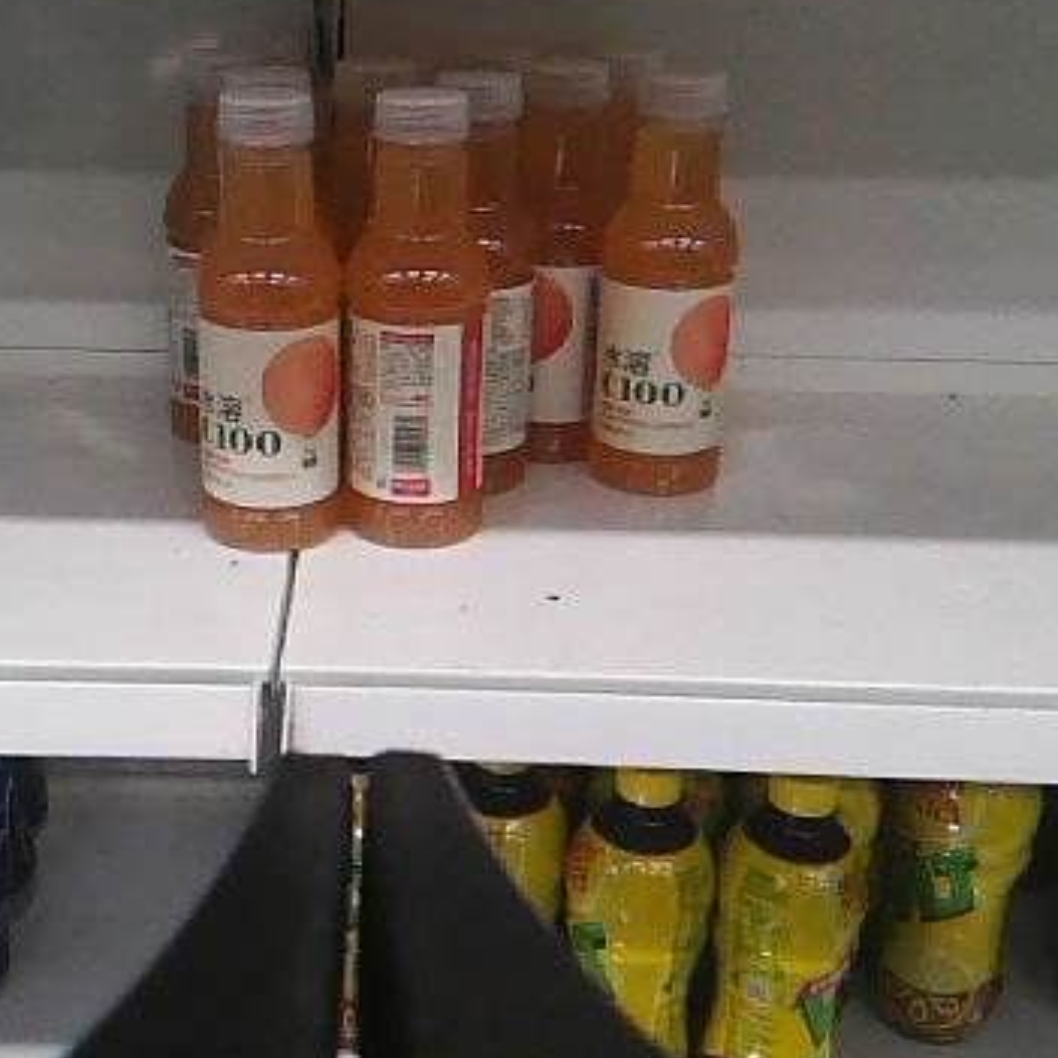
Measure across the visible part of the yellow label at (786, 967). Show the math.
Physical size ~ 5.2 cm
Opposite edges: (723, 958), (842, 975)
Size in the image = sqrt((842 - 723)**2 + (975 - 958)**2) = 120 px
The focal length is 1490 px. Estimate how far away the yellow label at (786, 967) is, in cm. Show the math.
Distance from the camera = focal length * physical size / size in the image = 1490 * 5.2 / 120 = 64.6 cm
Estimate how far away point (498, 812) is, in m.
0.699
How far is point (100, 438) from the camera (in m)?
0.786
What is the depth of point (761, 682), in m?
0.564
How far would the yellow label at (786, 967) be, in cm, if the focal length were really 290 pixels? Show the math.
Distance from the camera = focal length * physical size / size in the image = 290 * 5.2 / 120 = 12.6 cm
